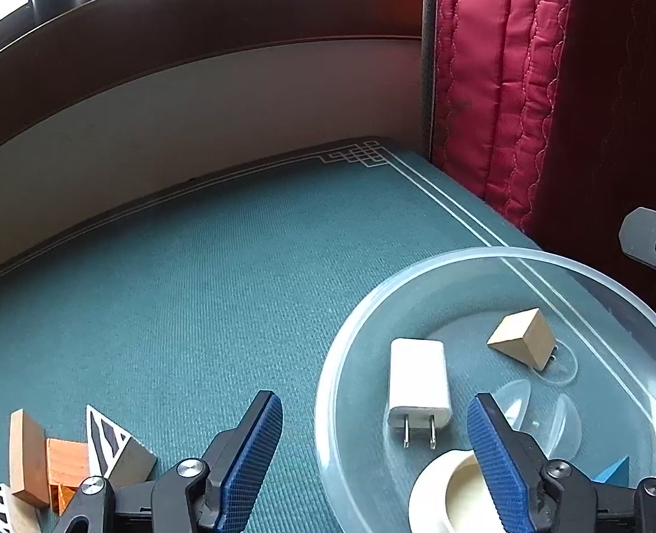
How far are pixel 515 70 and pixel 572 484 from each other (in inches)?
11.76

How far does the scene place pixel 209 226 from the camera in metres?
0.332

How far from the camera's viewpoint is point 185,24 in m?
0.298

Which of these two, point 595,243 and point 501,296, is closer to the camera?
point 501,296

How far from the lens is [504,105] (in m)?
0.266

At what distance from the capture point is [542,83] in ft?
0.708

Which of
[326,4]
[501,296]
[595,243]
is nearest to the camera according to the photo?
[501,296]

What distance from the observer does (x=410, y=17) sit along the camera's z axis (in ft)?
1.220

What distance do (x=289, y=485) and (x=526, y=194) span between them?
11.36 inches

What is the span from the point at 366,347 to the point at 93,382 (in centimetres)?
19.2

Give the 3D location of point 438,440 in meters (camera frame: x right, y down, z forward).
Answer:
(0.054, 0.087, 0.157)

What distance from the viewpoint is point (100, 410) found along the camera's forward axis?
0.185m

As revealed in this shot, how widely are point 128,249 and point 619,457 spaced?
0.430 metres

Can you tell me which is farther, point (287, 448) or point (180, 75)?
point (180, 75)

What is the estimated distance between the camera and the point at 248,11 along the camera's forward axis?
314 millimetres

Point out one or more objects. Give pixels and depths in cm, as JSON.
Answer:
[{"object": "table", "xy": [170, 288], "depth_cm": 26.9}, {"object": "charger", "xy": [419, 384], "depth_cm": 15.9}]

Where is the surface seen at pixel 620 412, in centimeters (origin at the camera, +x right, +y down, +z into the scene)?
(17.3, 8.4, 14.5)

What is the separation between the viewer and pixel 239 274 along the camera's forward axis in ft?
0.893
